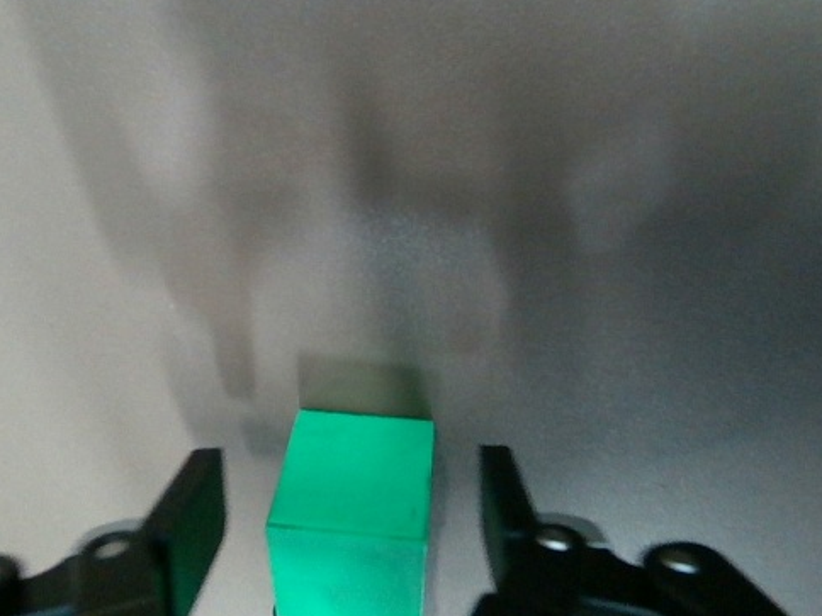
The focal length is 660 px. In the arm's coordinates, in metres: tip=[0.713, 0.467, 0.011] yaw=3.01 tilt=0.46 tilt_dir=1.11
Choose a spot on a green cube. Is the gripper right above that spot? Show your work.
Green cube: pixel (347, 525)
Going straight down, the gripper lands at: (351, 474)
Gap right in the image ≈ 0.004 m
Gap up in the image ≈ 0.013 m (measured in the arm's xy plane; from this camera angle, the point appears below the landing spot)
Image right, in the arm's axes = (cos(yaw), sin(yaw)) = (cos(3.01), sin(3.01)) = (-0.991, 0.131)
Image up, in the arm's axes = (-sin(yaw), cos(yaw)) = (-0.131, -0.991)
Move = gap right · image right + gap up · image up = 0.004 · (-0.991, 0.131) + 0.013 · (-0.131, -0.991) = (-0.006, -0.012) m
Target = tip + move = (0.713, 0.467) + (-0.006, -0.012) = (0.707, 0.455) m
Length of the move = √((-0.006)² + (-0.012)²) = 0.013 m
Lined up (within 0.02 m)? 0.013 < 0.02, so yes
